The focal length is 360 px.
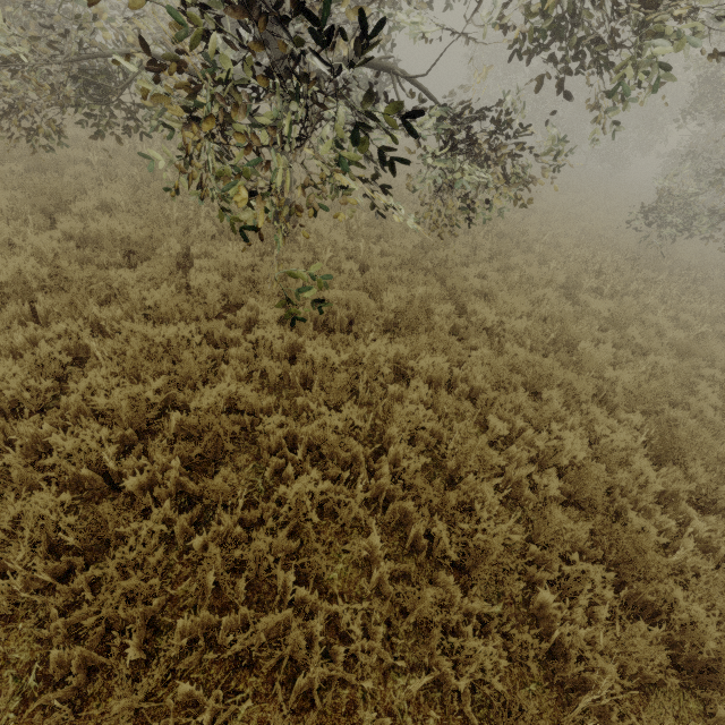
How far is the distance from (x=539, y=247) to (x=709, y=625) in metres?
10.3

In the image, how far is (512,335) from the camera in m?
7.18

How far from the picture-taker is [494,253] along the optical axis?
10.6m

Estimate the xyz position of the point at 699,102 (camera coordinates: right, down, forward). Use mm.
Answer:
(12856, -9917, 13828)

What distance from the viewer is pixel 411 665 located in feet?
10.1

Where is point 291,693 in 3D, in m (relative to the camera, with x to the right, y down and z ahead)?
(-0.54, 2.54, 2.78)

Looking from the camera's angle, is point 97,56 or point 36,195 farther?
point 36,195

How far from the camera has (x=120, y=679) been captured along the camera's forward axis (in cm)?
265

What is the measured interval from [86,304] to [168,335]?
1.38 metres

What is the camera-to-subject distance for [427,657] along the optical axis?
3.04 meters

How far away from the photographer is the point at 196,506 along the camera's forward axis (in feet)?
12.1

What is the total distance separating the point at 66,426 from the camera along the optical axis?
154 inches

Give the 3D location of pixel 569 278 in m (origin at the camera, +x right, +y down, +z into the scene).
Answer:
(5.97, -2.44, 10.48)

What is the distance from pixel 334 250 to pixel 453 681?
25.4 feet

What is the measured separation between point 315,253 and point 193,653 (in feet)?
24.2

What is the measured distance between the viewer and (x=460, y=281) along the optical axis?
8195 millimetres

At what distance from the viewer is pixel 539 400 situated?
587 cm

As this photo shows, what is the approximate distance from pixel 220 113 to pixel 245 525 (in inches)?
139

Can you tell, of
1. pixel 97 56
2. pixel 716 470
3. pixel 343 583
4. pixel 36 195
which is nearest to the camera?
pixel 343 583

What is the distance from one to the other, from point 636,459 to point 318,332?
16.8ft

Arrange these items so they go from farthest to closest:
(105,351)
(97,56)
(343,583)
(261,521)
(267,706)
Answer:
(97,56)
(105,351)
(261,521)
(343,583)
(267,706)

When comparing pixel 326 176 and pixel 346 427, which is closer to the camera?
pixel 326 176

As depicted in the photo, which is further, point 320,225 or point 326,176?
point 320,225
